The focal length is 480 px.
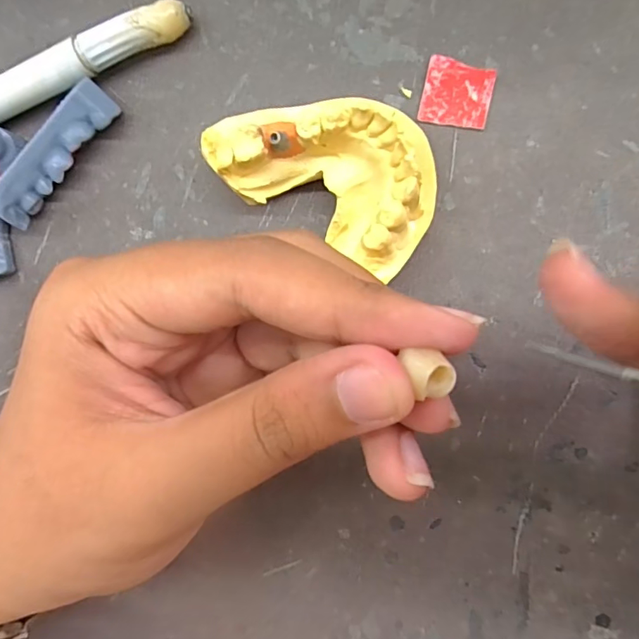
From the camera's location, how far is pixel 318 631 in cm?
16.7

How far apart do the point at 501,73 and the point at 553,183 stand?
0.037 meters

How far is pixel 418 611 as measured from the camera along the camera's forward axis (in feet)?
0.532

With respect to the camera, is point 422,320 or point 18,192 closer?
point 422,320

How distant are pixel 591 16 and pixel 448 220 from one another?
0.231 feet

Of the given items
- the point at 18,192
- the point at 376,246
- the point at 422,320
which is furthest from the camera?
the point at 18,192

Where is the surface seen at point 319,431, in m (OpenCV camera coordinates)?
(0.000, 0.020, 0.086)

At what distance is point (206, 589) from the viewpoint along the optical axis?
171 mm

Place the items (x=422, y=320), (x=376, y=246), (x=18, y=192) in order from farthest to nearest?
1. (x=18, y=192)
2. (x=376, y=246)
3. (x=422, y=320)

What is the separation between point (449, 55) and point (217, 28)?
74 mm

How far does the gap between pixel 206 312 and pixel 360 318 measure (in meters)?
0.029

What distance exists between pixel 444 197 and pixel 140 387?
0.106 metres

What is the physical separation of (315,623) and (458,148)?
0.166m

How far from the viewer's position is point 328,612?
0.166 metres

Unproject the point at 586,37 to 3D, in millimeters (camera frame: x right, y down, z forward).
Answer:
(78, -83, 143)

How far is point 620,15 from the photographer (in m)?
0.142

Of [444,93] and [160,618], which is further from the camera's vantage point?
[160,618]

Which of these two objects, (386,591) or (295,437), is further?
(386,591)

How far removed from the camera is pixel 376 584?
16.4 centimetres

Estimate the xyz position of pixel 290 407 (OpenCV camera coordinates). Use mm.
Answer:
(-5, 15, 85)

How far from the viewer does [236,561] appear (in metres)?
0.169

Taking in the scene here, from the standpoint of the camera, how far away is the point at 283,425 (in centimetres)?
8.5

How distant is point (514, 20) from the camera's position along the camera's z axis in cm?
14.5
